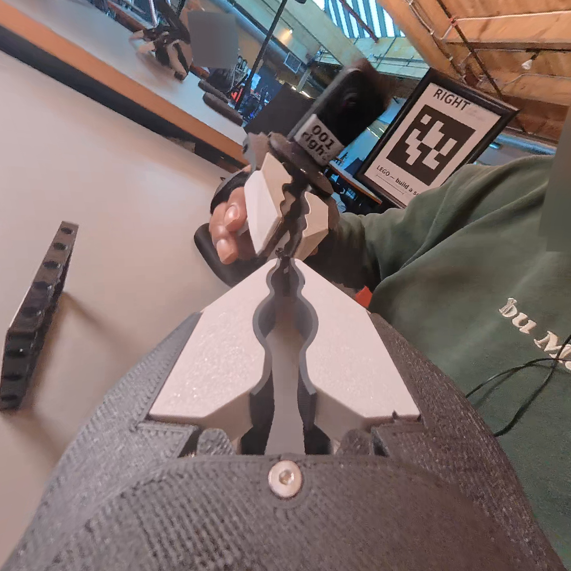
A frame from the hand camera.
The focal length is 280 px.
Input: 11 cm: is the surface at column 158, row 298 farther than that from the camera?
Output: yes
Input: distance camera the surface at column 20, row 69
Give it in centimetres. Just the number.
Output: 43.3
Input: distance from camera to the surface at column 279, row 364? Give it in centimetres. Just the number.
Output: 25.8
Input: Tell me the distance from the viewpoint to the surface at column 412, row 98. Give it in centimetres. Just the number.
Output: 74.0
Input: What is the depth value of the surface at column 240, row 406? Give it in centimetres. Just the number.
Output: 6.7
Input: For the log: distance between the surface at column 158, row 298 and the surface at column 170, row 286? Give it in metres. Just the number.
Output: 0.023
